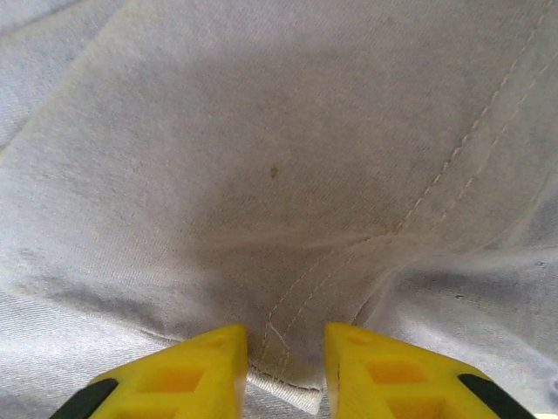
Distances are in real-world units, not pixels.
### How distant is the spot at (x=417, y=147) from the spot at (x=434, y=381)?
68 millimeters or so.

### camera to the spot at (x=59, y=360) distance pls
Somewhere near 115 millimeters.

### Find the distance between the spot at (x=417, y=147) and the camera.
About 105 millimeters from the camera.

### What's the distance from my viewpoint to the spot at (x=143, y=34)?
Somewhere near 102 millimeters.

